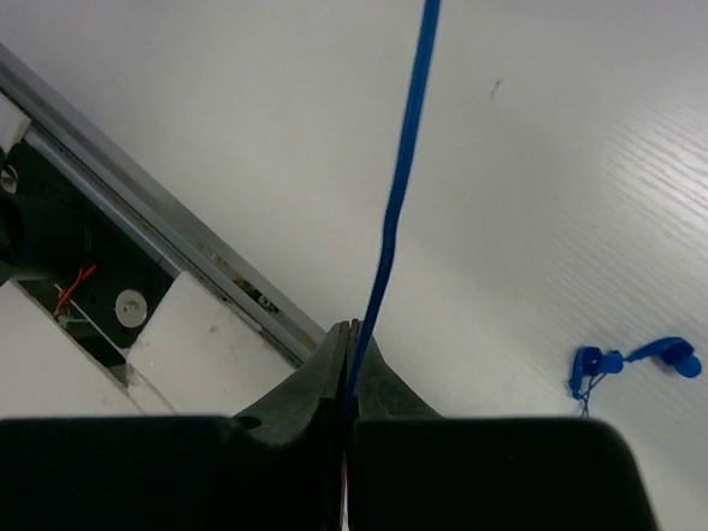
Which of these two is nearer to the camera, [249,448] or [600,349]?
[249,448]

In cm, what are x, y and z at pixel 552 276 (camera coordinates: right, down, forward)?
(11.4, 0.6, 27.0)

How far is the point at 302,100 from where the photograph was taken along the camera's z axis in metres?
0.33

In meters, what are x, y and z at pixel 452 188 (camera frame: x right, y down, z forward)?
(0.060, -0.047, 0.290)

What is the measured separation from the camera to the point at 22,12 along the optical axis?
1.362 feet

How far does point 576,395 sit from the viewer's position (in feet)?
0.87

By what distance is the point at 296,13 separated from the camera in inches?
12.87

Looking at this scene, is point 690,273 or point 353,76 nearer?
point 690,273

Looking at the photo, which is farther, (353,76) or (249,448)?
(353,76)

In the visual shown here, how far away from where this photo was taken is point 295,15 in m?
0.33

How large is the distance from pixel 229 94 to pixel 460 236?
195mm

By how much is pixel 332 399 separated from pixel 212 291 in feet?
0.92

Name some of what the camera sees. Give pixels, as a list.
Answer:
- thin blue cable (402, 171)

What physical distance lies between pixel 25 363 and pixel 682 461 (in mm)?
490

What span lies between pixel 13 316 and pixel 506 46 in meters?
0.45

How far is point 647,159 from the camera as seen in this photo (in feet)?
0.83

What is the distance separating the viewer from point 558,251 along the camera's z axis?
26.9cm

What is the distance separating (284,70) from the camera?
1.083 ft
